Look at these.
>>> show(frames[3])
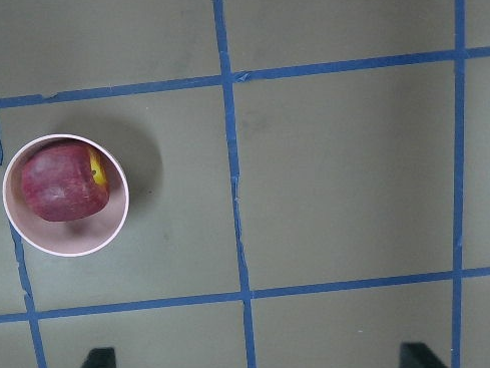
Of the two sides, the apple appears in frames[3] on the left.
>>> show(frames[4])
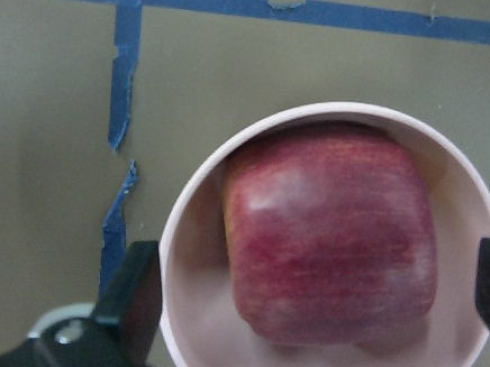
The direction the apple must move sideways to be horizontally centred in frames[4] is left.
